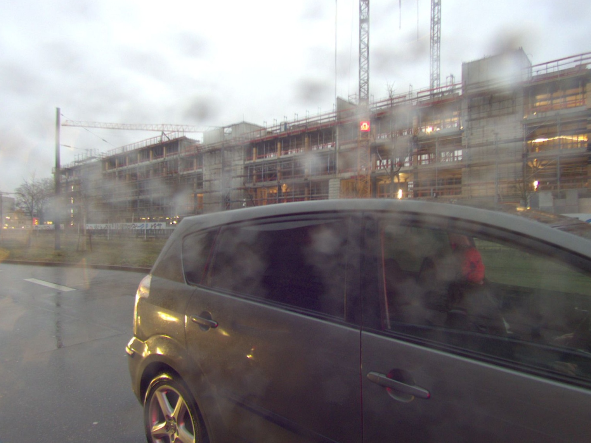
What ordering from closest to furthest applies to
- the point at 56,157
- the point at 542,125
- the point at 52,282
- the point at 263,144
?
1. the point at 52,282
2. the point at 56,157
3. the point at 542,125
4. the point at 263,144

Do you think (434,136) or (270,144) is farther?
(270,144)

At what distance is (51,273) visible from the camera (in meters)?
11.9

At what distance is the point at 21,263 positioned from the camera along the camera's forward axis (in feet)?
47.1

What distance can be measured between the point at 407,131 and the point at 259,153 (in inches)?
2354

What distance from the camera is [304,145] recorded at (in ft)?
211

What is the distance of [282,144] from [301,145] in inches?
124

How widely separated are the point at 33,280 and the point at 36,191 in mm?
23348

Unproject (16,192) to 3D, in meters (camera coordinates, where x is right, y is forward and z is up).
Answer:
(-21.31, 28.34, 2.17)

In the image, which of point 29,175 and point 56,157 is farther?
point 29,175

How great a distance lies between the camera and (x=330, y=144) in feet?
216

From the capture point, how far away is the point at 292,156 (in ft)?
192

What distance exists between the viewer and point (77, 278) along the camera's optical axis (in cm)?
1051

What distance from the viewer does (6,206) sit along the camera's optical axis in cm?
3601

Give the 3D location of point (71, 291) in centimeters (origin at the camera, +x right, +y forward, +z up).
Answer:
(-520, 868, -157)

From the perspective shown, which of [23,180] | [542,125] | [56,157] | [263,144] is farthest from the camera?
[263,144]

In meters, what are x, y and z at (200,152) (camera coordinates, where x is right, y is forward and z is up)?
(-18.23, 72.88, 12.84)

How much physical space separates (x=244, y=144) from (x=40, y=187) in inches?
1503

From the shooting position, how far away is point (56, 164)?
85.9ft

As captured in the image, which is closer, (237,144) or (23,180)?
(23,180)

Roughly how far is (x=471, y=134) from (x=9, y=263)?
141ft

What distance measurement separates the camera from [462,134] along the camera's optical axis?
43564mm

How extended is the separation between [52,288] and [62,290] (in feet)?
1.78
